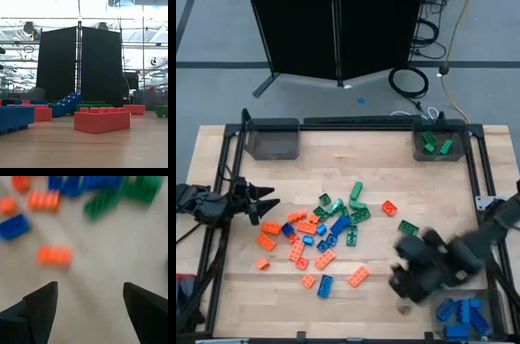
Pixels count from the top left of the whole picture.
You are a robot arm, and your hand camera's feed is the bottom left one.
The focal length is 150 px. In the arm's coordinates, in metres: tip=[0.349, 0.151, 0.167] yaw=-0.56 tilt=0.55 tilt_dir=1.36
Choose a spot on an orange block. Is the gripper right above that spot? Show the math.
Orange block: pixel (54, 254)
Where the gripper would land: (102, 285)
Offset right in the picture ≈ -0.086 m
Offset up in the picture ≈ 0.056 m
Picture right, in the arm's axes = (cos(yaw), sin(yaw)) = (cos(-0.56), sin(-0.56)) = (0.847, -0.531)
Picture up, in the arm's axes = (-sin(yaw), cos(yaw)) = (0.531, 0.847)
Move = offset right × picture right + offset up × picture up = -0.086 × (0.847, -0.531) + 0.056 × (0.531, 0.847) = (-0.043, 0.093) m
New position = tip + move = (0.349, 0.151) + (-0.043, 0.093) = (0.306, 0.244) m
Length of the move = √((-0.043)² + 0.093²) = 0.102 m
Lined up (within 0.02 m)? 0.102 ≥ 0.02, so no
